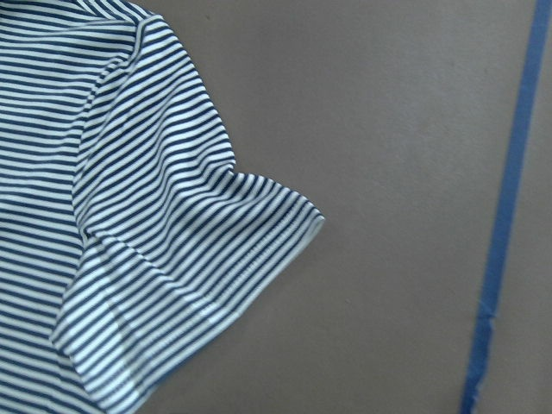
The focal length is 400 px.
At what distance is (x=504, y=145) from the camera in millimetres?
230

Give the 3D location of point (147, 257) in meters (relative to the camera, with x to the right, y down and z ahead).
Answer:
(-0.074, 0.029, 0.227)

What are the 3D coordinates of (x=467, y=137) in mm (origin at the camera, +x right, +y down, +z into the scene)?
(112, -40, 233)

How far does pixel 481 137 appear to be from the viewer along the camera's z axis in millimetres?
232

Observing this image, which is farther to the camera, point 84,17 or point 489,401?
point 84,17

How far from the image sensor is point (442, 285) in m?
0.213

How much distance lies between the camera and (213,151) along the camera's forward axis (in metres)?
0.242

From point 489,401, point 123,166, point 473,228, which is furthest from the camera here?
point 123,166

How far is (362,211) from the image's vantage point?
8.96 inches

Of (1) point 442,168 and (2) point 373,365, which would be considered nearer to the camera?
(2) point 373,365

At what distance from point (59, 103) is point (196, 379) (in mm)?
191

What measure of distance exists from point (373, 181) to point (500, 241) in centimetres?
7.5

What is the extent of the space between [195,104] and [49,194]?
0.103m

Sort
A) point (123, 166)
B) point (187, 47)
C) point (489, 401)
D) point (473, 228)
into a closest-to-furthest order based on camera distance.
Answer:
1. point (489, 401)
2. point (473, 228)
3. point (123, 166)
4. point (187, 47)

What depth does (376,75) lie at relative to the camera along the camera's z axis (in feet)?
0.817

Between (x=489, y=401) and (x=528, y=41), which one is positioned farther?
(x=528, y=41)

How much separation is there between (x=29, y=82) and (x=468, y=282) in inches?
11.61

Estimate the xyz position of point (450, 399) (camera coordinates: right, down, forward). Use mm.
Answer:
(87, 97, 199)

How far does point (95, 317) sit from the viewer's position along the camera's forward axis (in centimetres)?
21.4

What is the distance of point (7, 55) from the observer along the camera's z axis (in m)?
0.266

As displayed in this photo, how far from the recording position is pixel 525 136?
0.230 metres

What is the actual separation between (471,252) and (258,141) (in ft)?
0.448

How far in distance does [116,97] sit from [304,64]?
12.0 centimetres
